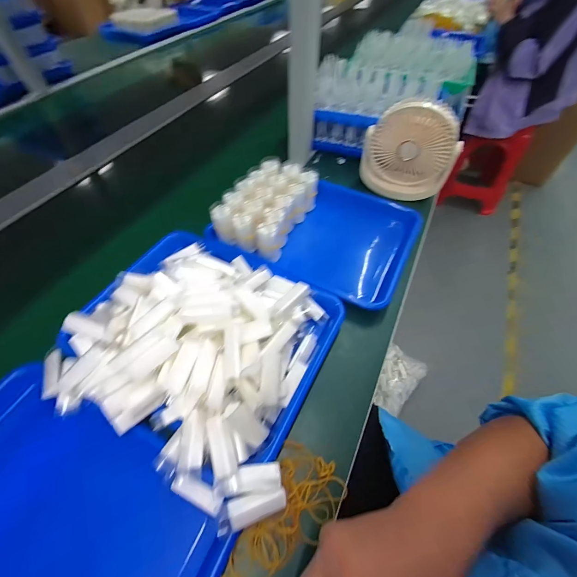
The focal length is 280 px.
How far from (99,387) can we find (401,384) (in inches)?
36.13

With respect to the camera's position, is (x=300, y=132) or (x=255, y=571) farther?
(x=300, y=132)

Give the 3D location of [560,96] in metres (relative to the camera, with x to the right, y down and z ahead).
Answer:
(1.022, -0.724, 1.062)

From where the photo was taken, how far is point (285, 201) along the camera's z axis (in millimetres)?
463

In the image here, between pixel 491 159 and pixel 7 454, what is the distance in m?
1.821

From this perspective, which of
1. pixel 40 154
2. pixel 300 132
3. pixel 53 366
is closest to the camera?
pixel 53 366

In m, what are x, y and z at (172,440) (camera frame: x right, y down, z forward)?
(-0.118, 0.154, 0.286)

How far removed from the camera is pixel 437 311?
1614 mm

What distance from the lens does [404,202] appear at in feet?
1.967

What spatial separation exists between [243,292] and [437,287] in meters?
1.503

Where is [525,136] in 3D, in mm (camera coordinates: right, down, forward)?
(955, -612, 1135)

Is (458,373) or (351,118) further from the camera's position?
(458,373)

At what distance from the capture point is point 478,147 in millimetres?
1353

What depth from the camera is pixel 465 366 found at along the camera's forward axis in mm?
1568

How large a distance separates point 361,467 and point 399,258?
0.345 m

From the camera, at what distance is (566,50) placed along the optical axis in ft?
3.128

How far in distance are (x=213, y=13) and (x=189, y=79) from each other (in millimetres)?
503

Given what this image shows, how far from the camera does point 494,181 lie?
1439 mm

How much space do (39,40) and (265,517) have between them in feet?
4.596

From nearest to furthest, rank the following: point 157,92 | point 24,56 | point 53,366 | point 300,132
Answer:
point 53,366 → point 300,132 → point 24,56 → point 157,92

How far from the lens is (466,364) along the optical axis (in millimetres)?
1558

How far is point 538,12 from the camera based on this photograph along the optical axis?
37.54 inches

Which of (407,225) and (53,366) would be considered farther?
(407,225)
